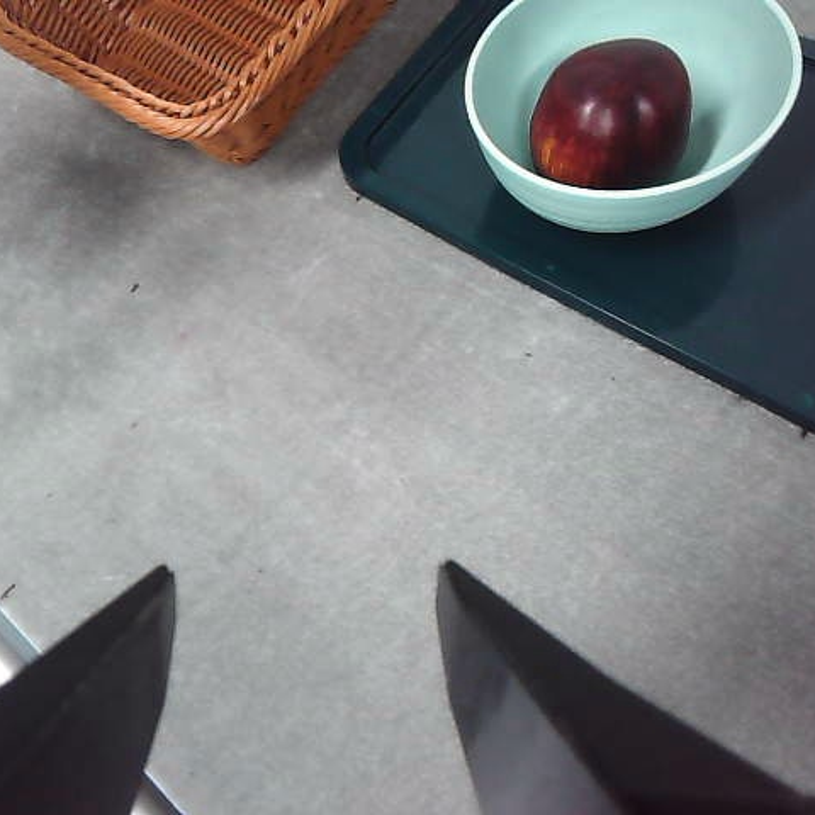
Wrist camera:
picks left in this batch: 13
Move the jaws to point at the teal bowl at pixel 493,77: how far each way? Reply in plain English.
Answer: 0.081 m right and 0.084 m up in the end effector's frame.
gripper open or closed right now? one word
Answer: open
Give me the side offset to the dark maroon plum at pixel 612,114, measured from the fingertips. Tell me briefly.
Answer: 0.119 m right, roughly.
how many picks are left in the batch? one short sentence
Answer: There are 13 picks left in the batch.
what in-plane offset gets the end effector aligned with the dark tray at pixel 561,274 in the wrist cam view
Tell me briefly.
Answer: Adjust 0.111 m right and 0.006 m up.
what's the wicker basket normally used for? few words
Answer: holding or carrying things
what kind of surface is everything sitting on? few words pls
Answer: a flat, mottled grey surface
